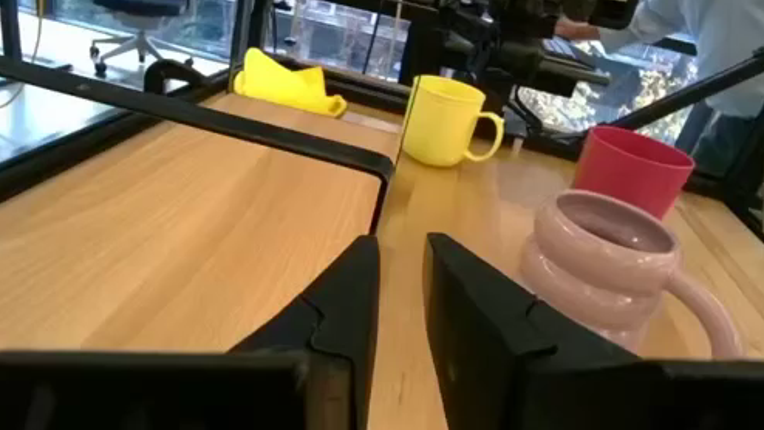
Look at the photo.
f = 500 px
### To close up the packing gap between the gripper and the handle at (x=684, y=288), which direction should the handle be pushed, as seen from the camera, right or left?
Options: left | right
left

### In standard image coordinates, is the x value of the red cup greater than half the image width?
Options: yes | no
yes

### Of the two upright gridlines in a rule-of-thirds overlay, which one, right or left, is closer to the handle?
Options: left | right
right

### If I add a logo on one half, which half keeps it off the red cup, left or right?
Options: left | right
left

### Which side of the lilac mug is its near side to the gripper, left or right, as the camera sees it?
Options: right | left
left

